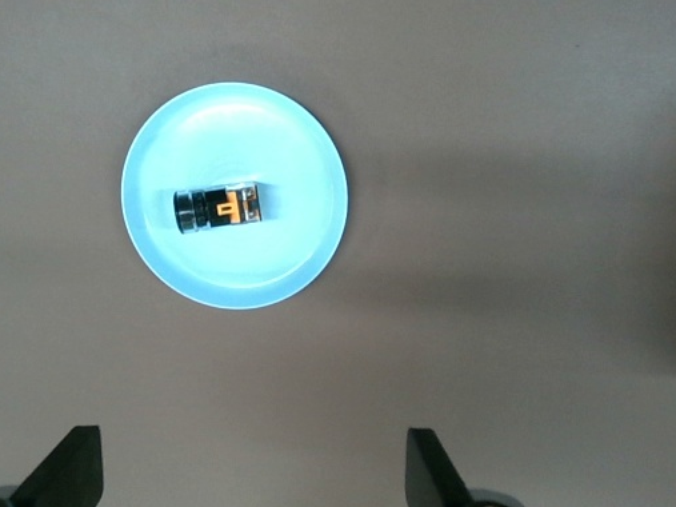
To be level with the switch, the gripper must still advance 10 inches.
The up/down offset of the switch from the tool axis, in the gripper's frame, is 3 inches up.
To line the gripper up with the plate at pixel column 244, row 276, it needs to move 1 inch to the left.
In the photo, the switch is found to the left of the gripper.
Moving straight along its axis, the tool tip reaches the level of the plate after 12 inches.
